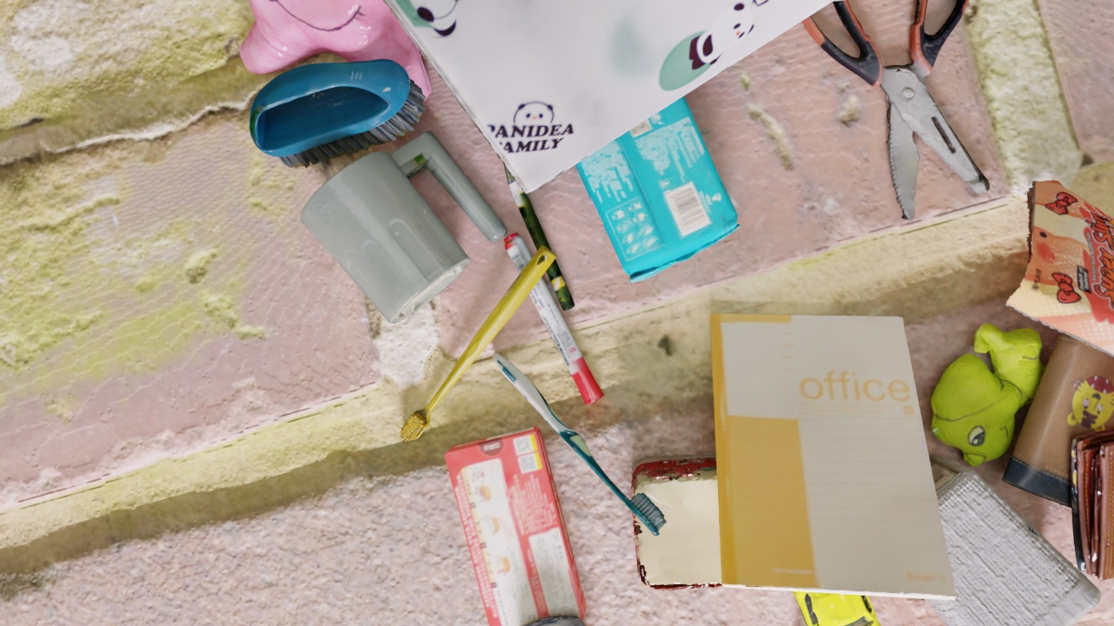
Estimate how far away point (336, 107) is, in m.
0.56
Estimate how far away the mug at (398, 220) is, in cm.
60.6
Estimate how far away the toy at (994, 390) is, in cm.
58.7
